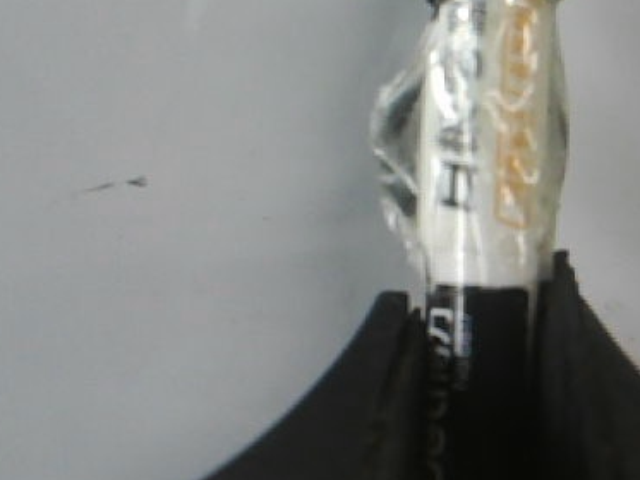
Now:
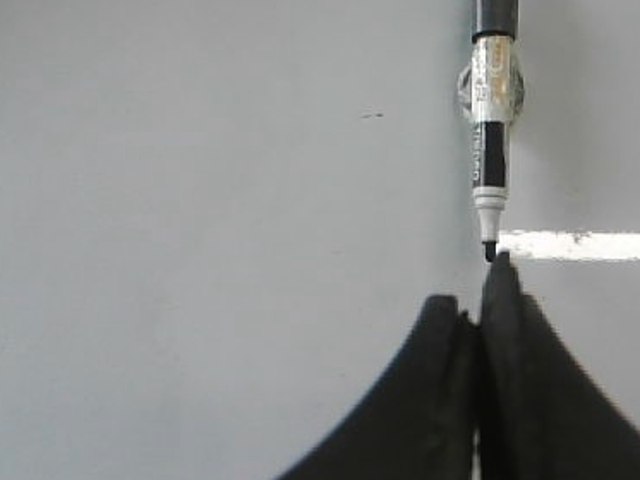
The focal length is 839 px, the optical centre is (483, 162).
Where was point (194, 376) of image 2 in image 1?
out of view
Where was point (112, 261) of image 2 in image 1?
out of view
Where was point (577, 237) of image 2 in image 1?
out of view
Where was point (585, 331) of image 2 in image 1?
out of view
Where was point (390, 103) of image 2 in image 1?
[206, 180]
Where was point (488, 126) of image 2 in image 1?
[473, 318]
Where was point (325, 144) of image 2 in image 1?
[32, 297]
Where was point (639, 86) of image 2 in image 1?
out of view
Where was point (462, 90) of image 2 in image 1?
[396, 142]
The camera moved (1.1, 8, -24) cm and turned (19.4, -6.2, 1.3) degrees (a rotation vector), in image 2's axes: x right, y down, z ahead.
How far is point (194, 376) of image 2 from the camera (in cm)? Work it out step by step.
Match in image 1: out of view, so can't triangulate
Depth: about 35.2 cm
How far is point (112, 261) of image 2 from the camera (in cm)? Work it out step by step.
Match in image 1: out of view, so can't triangulate
Depth: about 35.9 cm
